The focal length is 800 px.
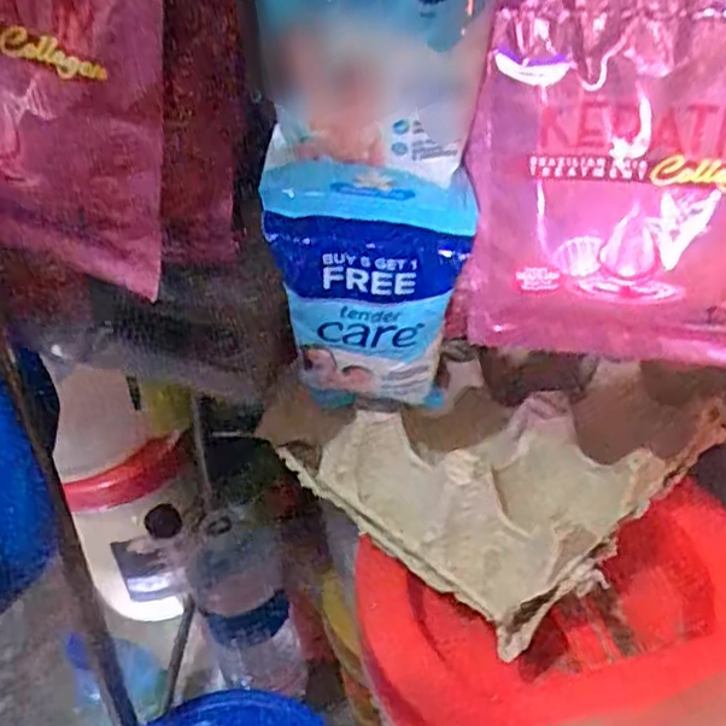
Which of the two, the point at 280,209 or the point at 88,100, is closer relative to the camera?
the point at 88,100

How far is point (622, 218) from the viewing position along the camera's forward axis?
0.668 ft

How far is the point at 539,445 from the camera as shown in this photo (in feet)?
1.009

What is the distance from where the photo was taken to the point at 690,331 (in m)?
0.220

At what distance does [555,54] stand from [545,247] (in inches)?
1.95

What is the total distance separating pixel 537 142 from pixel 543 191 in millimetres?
13

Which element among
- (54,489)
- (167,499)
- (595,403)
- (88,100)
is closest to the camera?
(88,100)

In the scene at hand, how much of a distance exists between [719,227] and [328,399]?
16.6 centimetres

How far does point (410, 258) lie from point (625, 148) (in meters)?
0.066

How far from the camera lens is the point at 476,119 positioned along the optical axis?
192 millimetres

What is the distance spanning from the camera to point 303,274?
24.6 centimetres

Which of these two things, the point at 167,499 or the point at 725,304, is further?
the point at 167,499

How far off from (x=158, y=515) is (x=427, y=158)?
2.055 feet

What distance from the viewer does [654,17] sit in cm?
17.4

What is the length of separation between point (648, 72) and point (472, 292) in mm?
77

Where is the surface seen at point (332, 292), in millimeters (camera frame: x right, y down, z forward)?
(-9, -21, 245)

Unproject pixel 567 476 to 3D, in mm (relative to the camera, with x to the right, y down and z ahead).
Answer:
(79, 44, 308)

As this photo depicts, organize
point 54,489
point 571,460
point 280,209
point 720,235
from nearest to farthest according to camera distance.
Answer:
point 720,235 → point 280,209 → point 571,460 → point 54,489

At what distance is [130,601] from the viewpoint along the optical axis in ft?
2.788

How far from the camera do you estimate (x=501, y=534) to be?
288 millimetres

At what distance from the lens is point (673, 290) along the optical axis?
0.687 feet

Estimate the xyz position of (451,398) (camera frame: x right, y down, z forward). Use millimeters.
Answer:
(38, 15, 340)

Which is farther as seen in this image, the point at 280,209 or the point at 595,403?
the point at 595,403
